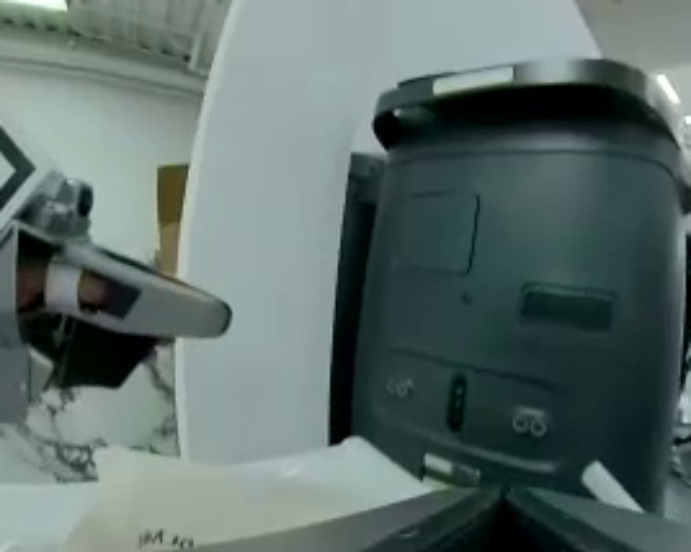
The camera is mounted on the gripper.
depth to the spot at <302, 406>: 689 millimetres
depth to the spot at <424, 488>: 380 millimetres
range to the spot at <403, 101>: 591 millimetres
the spot at <274, 135> depth: 642 millimetres
closer to viewer the spot at <266, 416> vs the spot at <578, 383>: the spot at <578, 383>
the spot at <382, 421> depth from viewpoint: 654 millimetres
dist the spot at <274, 135> to the spot at <382, 421>: 499 millimetres
